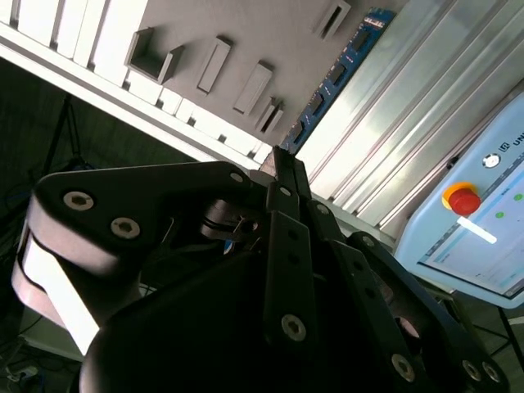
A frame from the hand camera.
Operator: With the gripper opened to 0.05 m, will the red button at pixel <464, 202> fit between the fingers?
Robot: yes
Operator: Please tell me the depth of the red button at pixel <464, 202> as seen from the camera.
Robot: 13.7 in
